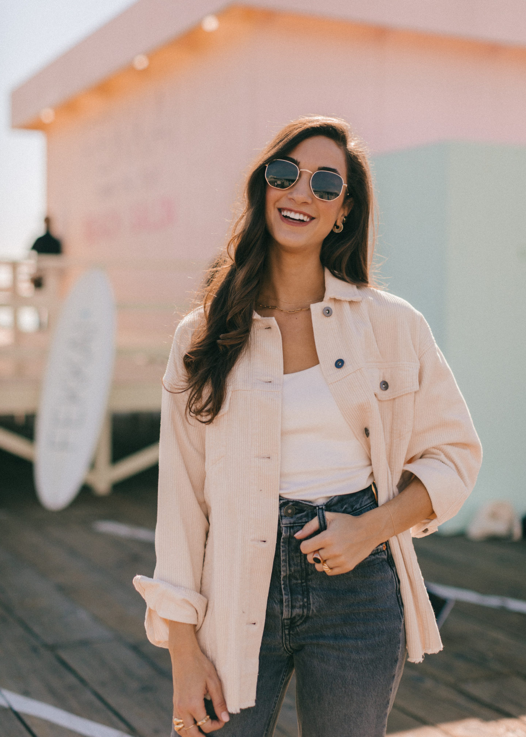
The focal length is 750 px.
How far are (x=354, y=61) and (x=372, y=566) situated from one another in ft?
28.0

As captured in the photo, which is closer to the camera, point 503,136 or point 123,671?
point 123,671

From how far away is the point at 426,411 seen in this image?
158 cm

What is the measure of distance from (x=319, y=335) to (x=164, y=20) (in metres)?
9.14

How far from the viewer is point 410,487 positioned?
1.52 m

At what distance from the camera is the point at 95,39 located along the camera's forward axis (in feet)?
37.5

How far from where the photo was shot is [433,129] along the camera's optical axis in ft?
31.1

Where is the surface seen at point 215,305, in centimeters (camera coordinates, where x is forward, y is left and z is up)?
(160, 10, 14)

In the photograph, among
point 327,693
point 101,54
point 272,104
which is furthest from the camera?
point 101,54

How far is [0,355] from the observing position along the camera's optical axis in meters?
6.98

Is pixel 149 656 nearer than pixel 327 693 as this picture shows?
No

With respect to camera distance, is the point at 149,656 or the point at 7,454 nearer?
the point at 149,656

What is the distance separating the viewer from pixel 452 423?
156cm

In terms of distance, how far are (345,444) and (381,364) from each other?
19cm

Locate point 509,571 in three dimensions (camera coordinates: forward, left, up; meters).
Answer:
(4.70, -1.55, -1.28)

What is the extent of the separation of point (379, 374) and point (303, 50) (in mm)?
8025

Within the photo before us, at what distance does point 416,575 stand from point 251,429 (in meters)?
0.47

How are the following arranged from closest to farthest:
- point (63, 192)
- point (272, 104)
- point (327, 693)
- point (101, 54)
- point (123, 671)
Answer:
point (327, 693) → point (123, 671) → point (272, 104) → point (101, 54) → point (63, 192)

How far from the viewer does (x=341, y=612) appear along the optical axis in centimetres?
147

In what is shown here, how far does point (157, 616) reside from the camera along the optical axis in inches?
59.6

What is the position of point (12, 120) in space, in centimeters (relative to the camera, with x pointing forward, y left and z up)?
(1477, 496, 491)

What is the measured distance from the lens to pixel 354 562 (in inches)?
55.2

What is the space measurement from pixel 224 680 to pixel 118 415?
9.47 metres
